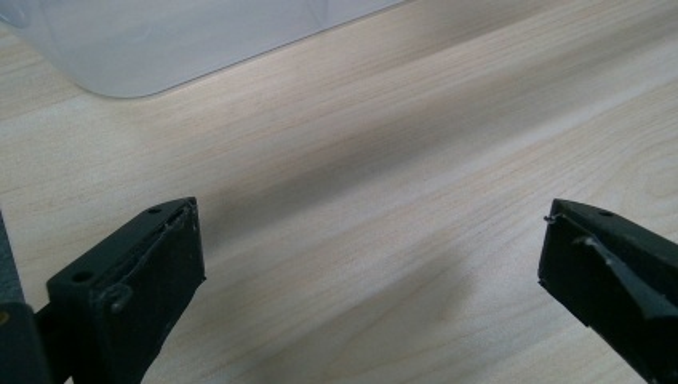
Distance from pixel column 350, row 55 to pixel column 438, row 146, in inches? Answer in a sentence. A string stretched from pixel column 438, row 146 to pixel column 350, row 55 would measure 1.9 in.
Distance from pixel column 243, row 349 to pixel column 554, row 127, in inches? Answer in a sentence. A string stretched from pixel column 554, row 127 to pixel column 243, row 349 would measure 5.5 in.
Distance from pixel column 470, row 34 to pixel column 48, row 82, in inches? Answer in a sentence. A string stretched from pixel column 48, row 82 to pixel column 470, row 34 would measure 6.4 in.
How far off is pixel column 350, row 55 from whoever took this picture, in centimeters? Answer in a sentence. Pixel column 350, row 55 has a depth from the camera of 13.4 cm.
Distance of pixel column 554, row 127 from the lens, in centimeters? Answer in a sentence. The camera sees pixel column 554, row 127 at a depth of 13.5 cm.
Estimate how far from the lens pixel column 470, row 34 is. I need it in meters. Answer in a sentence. The distance between the lens and pixel column 470, row 34 is 0.141 m.
